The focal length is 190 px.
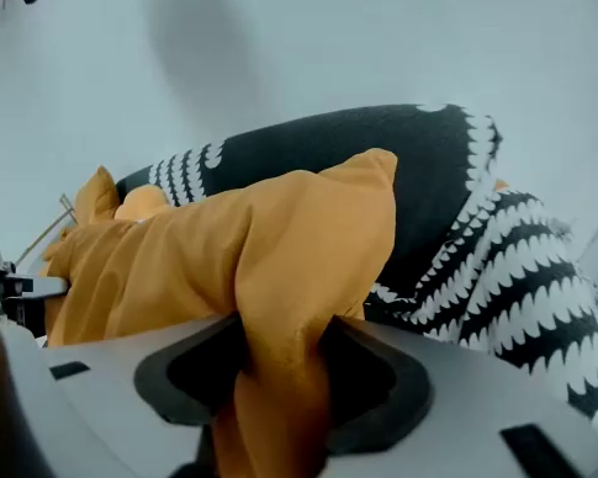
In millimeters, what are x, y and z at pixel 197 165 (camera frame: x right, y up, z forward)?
(-226, 164, 365)

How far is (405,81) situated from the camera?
192mm

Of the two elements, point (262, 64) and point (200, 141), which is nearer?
point (262, 64)

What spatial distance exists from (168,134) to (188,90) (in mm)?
146

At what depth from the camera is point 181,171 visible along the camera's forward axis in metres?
0.39

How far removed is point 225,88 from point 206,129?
0.346ft

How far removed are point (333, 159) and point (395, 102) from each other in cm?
12.7

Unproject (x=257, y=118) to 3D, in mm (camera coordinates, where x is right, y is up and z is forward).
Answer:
(-75, 220, 297)

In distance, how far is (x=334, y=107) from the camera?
9.88 inches

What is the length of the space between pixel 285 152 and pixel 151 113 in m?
0.40

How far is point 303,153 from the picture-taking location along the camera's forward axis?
10.81 inches

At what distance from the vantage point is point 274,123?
295mm

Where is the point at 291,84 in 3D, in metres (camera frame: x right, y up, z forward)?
(-0.008, 0.244, 0.241)

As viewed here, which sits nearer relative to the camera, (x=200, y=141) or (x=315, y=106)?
(x=315, y=106)

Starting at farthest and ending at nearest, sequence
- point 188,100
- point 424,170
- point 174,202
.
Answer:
point 174,202 → point 188,100 → point 424,170

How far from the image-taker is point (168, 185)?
41.7 cm

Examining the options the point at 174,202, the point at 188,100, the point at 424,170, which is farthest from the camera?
the point at 174,202

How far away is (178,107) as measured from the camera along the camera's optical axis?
0.31 metres

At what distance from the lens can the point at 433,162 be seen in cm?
21.6

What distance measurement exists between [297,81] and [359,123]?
0.12 meters

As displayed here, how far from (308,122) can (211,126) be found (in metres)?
0.22

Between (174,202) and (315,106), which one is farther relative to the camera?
(174,202)

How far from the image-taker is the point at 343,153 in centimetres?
25.3
